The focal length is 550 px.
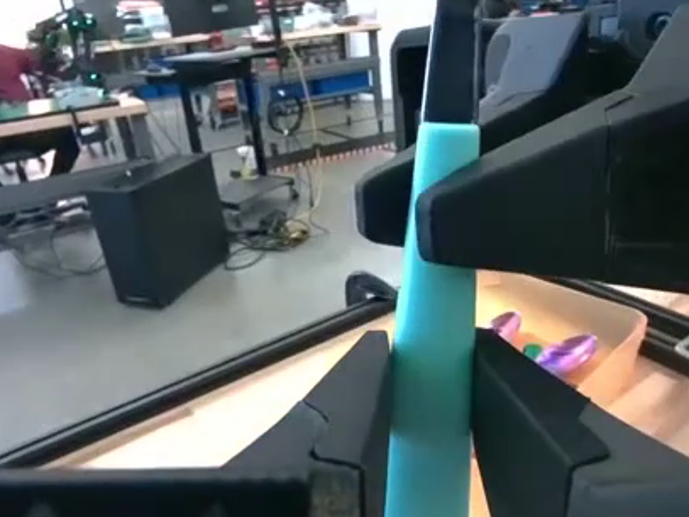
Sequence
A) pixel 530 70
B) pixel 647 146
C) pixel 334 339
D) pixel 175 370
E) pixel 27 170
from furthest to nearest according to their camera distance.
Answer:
pixel 27 170, pixel 175 370, pixel 334 339, pixel 530 70, pixel 647 146

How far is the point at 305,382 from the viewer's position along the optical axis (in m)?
0.57

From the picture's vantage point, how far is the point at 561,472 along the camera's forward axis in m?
0.06

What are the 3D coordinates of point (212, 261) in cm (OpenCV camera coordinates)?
(-71.2, 1.8, 303.3)

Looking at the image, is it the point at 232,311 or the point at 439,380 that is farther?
the point at 232,311

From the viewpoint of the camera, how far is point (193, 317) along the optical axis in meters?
2.58

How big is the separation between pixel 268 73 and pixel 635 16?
4032mm

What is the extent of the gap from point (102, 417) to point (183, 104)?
3.24 metres

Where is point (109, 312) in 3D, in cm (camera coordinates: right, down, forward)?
(-112.9, 26.1, 271.0)

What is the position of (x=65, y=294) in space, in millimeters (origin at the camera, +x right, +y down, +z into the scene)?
(-1446, 185, 2930)

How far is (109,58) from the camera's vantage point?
4027 millimetres

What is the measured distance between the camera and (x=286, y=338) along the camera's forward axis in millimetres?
628

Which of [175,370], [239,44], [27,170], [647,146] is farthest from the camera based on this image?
[239,44]

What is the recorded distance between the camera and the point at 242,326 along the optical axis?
8.131 feet

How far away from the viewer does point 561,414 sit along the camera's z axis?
6.9cm

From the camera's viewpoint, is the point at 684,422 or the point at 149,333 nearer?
the point at 684,422

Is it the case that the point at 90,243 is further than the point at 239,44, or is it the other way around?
the point at 239,44

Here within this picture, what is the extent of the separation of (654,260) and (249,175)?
4.08m

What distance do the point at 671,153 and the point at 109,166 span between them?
3.04 metres

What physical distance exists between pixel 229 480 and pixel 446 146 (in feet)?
0.24

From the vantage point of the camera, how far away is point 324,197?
3.97m

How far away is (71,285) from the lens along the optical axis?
302.9cm

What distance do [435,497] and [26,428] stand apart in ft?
7.46
